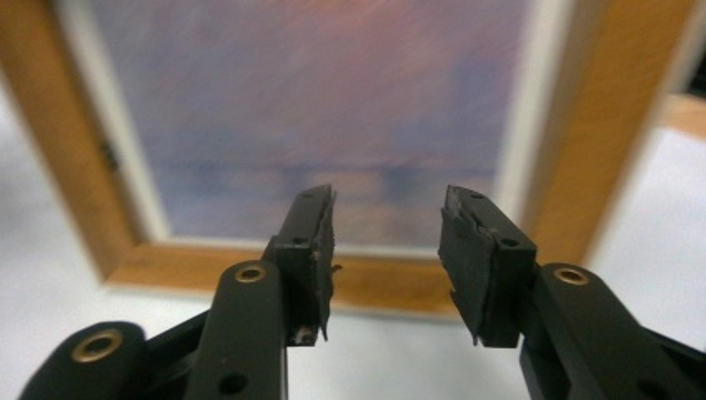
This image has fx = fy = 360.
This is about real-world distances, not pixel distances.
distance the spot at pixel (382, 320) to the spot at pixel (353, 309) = 1.6cm
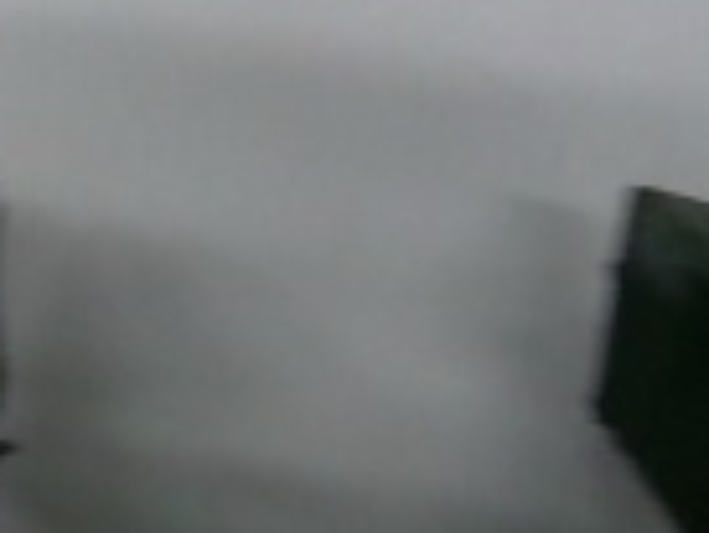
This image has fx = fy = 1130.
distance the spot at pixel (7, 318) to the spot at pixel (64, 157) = 2.0cm
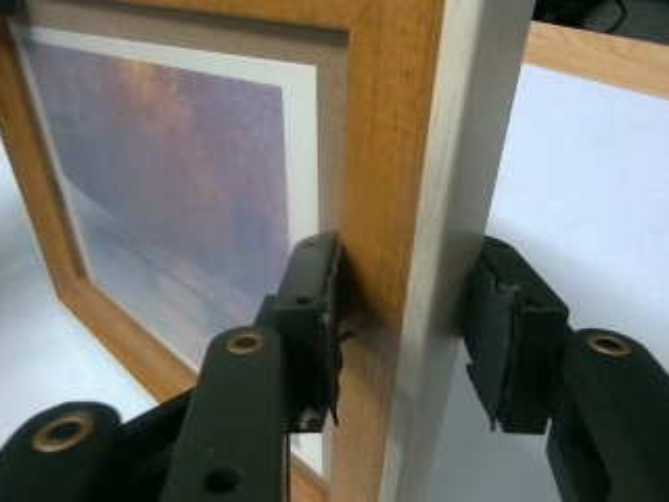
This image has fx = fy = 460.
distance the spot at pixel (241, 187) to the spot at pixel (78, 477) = 10.8cm
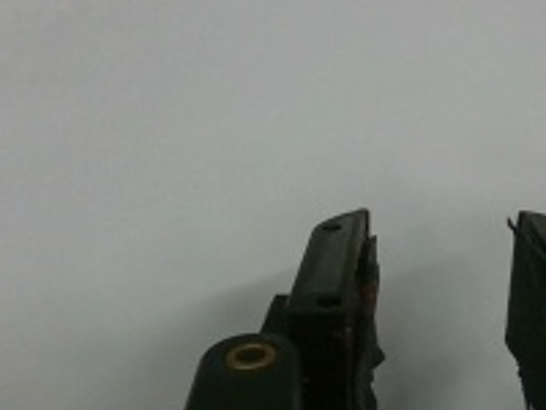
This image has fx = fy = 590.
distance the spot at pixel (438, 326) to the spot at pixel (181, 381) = 5.9cm
